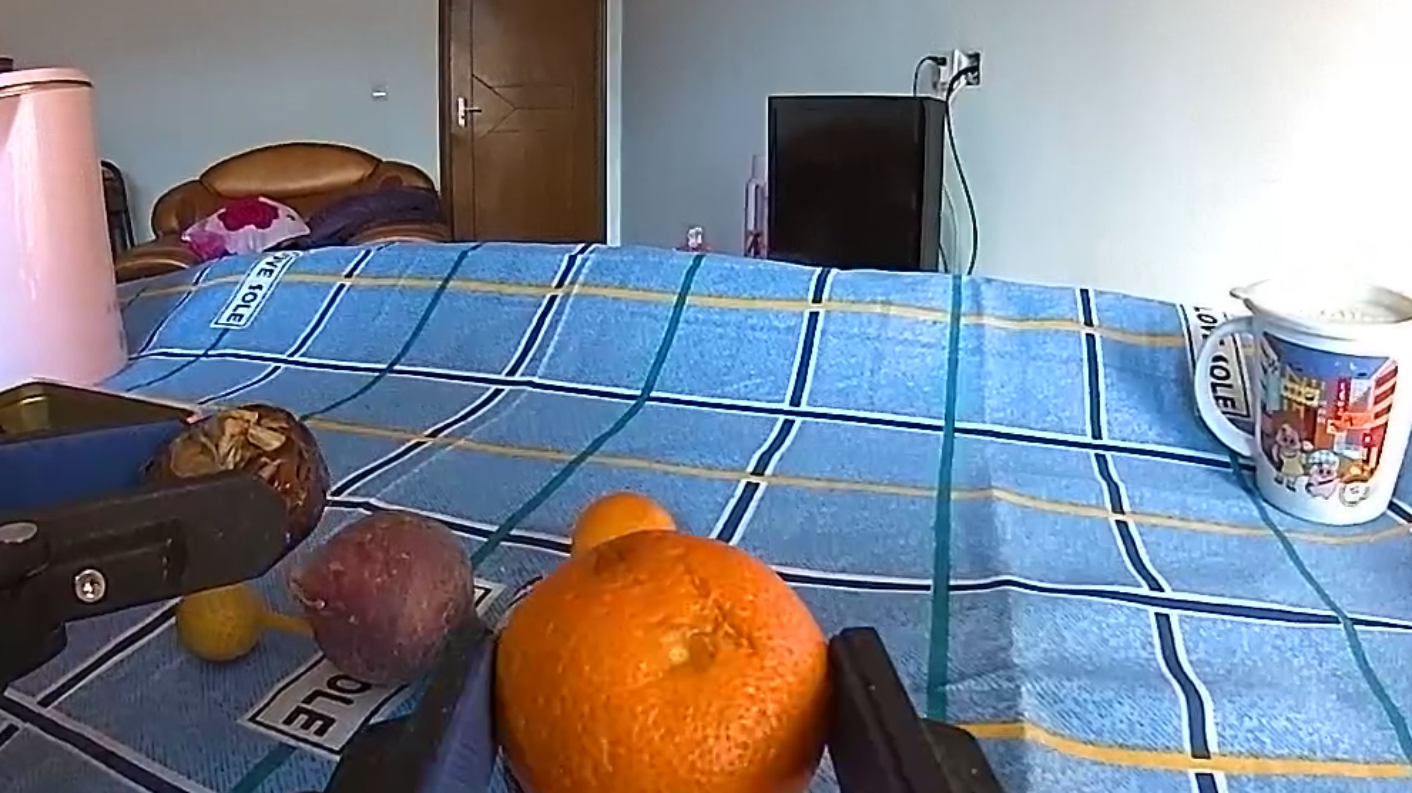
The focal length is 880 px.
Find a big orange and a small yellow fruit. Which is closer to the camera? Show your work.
Big orange: at (658, 672), depth ≈ 10.2 cm
Small yellow fruit: at (222, 621), depth ≈ 22.8 cm
Compare the depths: 10.2 < 22.8
Answer: big orange
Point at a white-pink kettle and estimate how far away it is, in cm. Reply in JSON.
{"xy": [17, 158], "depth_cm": 42.5}
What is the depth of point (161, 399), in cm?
46.5
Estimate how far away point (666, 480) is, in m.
0.366
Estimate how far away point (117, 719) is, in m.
0.199
